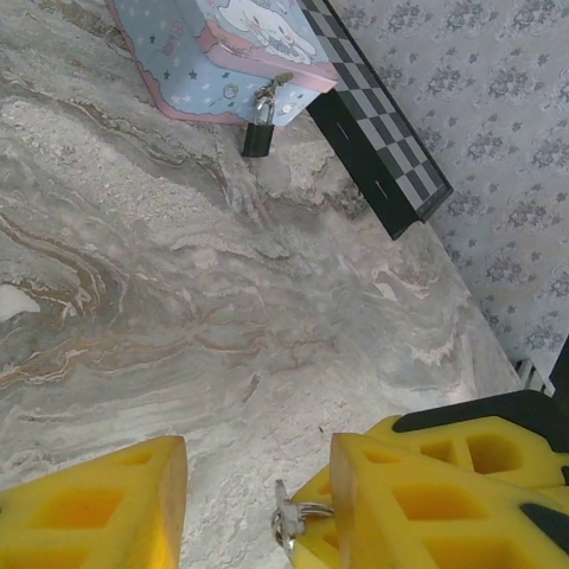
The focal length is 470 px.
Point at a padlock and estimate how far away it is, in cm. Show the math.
Pixel: (259, 136)
Edge pixels: (254, 156), (268, 90)
Size in the image = √((268 − 254)² + (156 − 90)²) = 67 px
Actual size ≈ 5.5 cm
Depth = focal length × actual size / size in the image = 470 × 5.5 / 67 = 38.6 cm
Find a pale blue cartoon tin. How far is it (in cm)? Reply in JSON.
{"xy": [205, 53], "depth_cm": 31.6}
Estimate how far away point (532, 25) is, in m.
0.607
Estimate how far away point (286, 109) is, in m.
0.440
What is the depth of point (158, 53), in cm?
34.4
